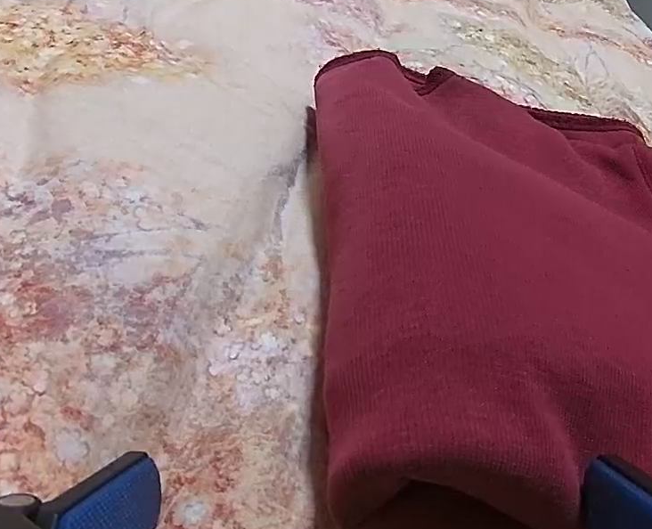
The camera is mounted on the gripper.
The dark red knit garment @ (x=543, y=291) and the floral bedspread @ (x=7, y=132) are 0.191 metres apart.
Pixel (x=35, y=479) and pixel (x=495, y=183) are 0.161 metres apart.
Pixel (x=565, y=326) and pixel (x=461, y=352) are 0.033 metres apart.
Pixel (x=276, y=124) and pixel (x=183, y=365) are 0.162 metres apart.
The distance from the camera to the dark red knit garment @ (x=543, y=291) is 0.170 metres.
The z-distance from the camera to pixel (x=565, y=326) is 0.161 metres.
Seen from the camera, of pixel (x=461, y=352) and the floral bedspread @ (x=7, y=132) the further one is the floral bedspread @ (x=7, y=132).
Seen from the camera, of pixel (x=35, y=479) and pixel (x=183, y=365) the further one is pixel (x=183, y=365).
